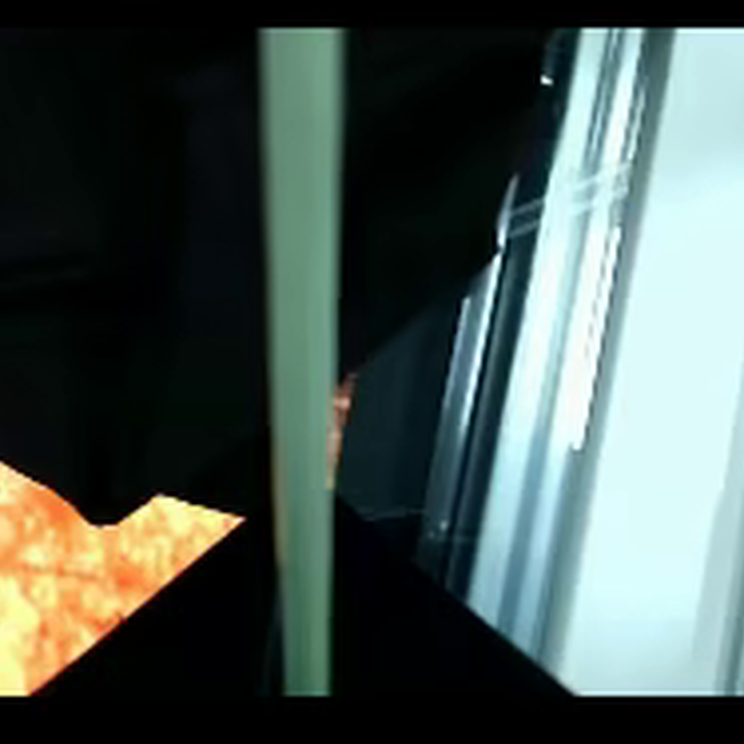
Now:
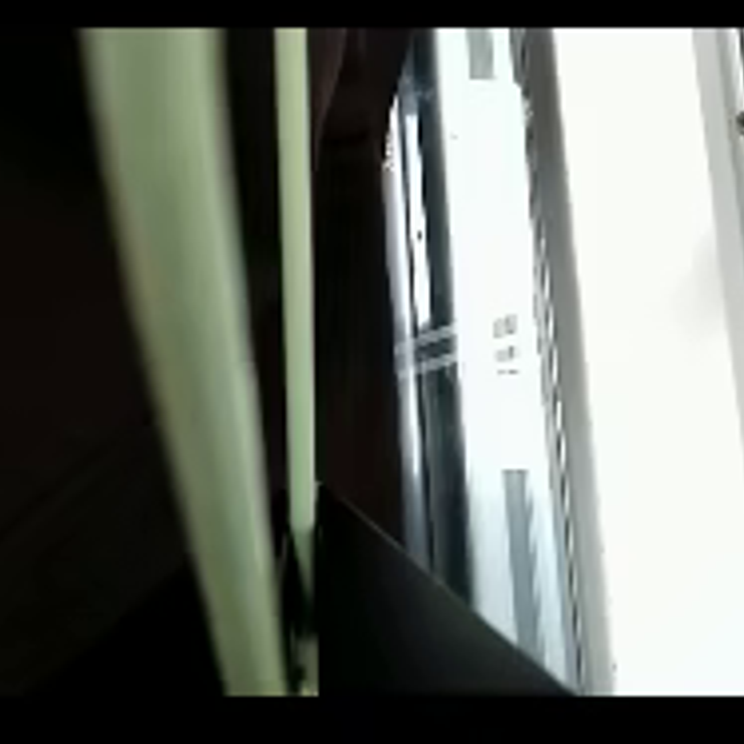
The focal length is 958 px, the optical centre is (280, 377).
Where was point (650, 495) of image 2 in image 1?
[679, 241]
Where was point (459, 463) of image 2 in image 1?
[540, 174]
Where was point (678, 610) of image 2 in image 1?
[678, 328]
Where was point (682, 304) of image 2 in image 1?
[743, 112]
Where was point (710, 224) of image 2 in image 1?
out of view
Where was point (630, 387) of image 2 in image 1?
[684, 160]
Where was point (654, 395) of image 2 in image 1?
[702, 171]
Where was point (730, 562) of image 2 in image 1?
[728, 308]
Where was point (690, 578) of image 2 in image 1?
[694, 309]
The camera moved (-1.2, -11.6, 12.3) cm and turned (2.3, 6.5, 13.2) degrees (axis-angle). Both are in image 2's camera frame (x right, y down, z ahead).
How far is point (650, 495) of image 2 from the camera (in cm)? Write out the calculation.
In image 1: (679, 241)
Lens distortion: small
Without the rotation = (679, 241) rotated by (-2.3, -6.5, -13.2) degrees = (521, 213)
Disparity in y = 213 − 495 = -282 px
Pixels from centre = 213 − 377 = -164 px
Depth = (focal length × move down − pixels from centre × move ahead) / disparity = (958 × (-11.6) − (-164) × 12.3) / (-282) = (-11112.8 − (-2017.2)) / (-282) = -9095.6 / (-282) = 32.3 cm
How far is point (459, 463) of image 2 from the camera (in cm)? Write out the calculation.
In image 1: (540, 174)
Lens distortion: small
Without the rotation = (540, 174) rotated by (-2.3, -6.5, -13.2) degrees = (379, 177)
Disparity in y = 177 − 463 = -286 px
Pixels from centre = 177 − 377 = -200 px
Depth = (focal length × move down − pixels from centre × move ahead) / disparity = (958 × (-11.6) − (-200) × 12.3) / (-286) = (-11112.8 − (-2460)) / (-286) = -8652.8 / (-286) = 30.3 cm
